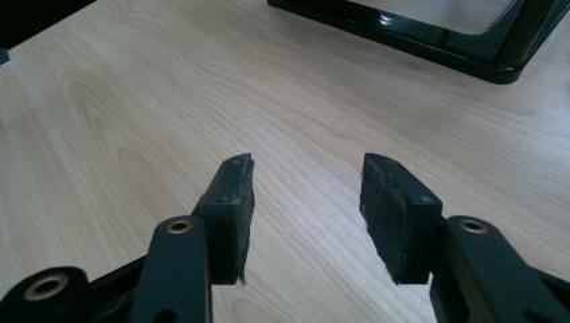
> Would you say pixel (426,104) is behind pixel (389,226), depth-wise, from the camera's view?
Yes.
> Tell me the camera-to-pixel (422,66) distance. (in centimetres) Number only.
24.2
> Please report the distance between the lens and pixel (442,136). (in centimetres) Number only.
20.2
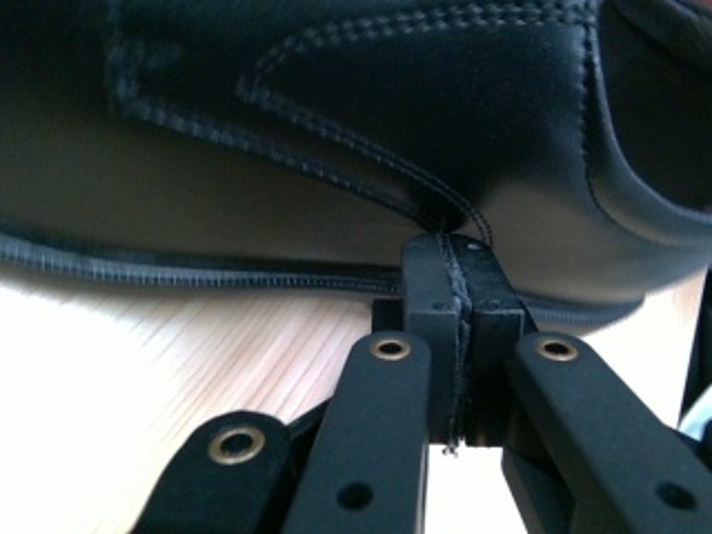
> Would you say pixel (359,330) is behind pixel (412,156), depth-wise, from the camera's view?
Yes.
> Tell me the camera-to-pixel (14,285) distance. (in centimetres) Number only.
11.4
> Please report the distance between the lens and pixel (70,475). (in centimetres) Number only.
10.8
